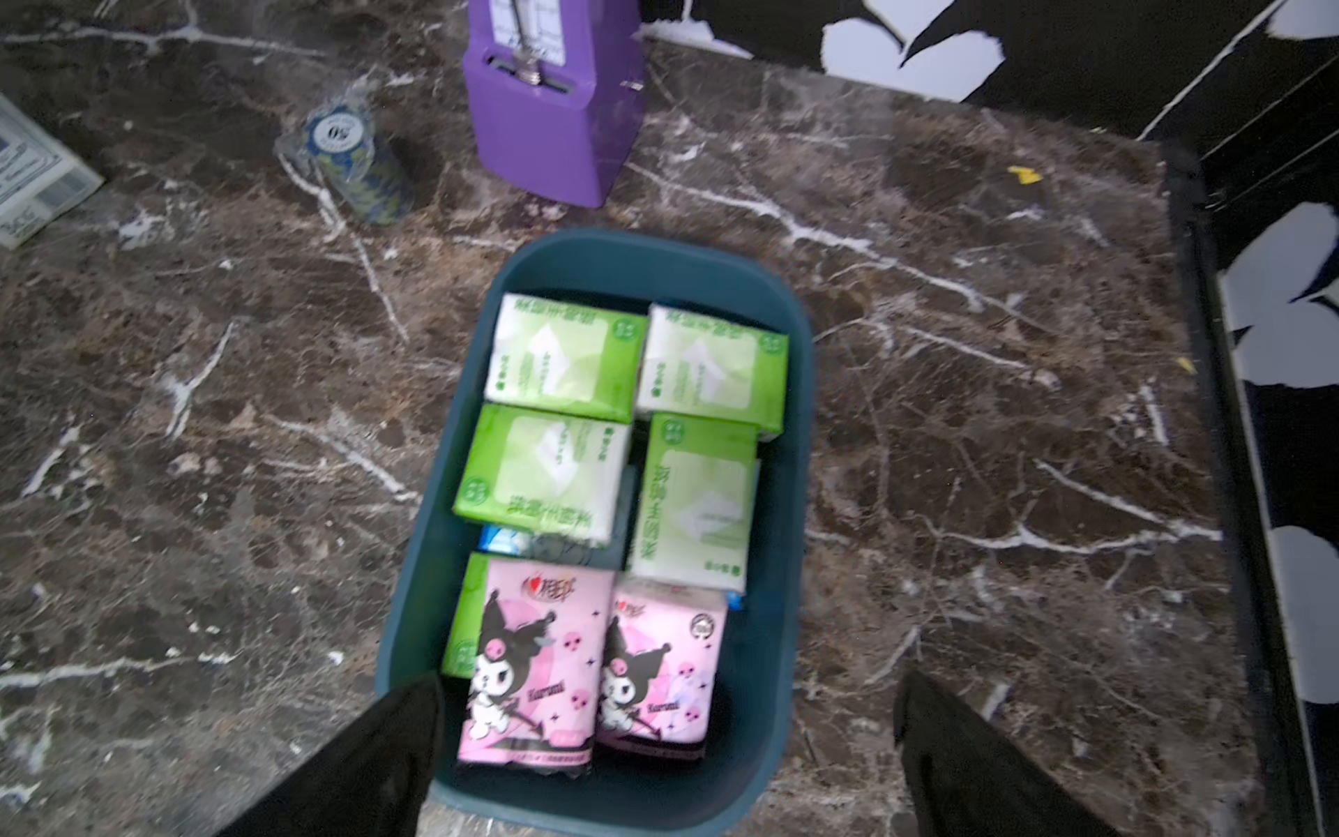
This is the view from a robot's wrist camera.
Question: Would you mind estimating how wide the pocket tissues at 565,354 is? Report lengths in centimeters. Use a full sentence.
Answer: In reality, the pocket tissues at 565,354 is 5.1 cm wide.

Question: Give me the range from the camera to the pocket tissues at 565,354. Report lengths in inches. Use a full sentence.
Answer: The z-distance from the camera to the pocket tissues at 565,354 is 8.9 in.

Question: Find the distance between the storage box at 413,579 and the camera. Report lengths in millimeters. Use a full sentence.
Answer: From the viewpoint of this photo, the storage box at 413,579 is 196 mm away.

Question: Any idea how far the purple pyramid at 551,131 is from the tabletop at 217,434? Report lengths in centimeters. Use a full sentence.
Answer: Between the purple pyramid at 551,131 and the tabletop at 217,434, the distance is 25.4 cm.

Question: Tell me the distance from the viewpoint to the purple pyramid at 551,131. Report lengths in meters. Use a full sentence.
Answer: The purple pyramid at 551,131 has a depth from the camera of 0.280 m.

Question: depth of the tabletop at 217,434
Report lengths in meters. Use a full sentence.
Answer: From the viewpoint of this photo, the tabletop at 217,434 is 0.269 m away.

